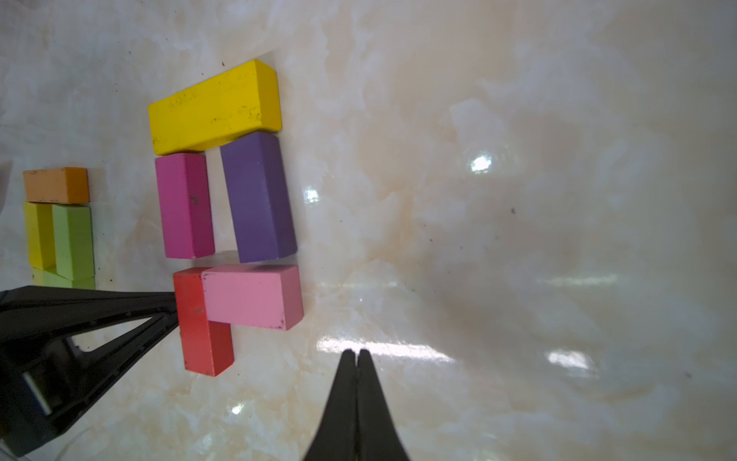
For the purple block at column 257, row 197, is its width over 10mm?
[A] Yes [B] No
[A]
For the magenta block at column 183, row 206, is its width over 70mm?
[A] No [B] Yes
[A]
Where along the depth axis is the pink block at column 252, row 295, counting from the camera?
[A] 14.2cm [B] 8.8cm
[A]
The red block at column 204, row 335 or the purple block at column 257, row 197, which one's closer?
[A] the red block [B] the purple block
[B]
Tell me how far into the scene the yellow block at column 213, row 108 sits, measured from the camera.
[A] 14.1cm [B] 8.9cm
[A]
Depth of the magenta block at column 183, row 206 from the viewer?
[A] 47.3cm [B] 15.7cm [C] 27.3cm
[B]
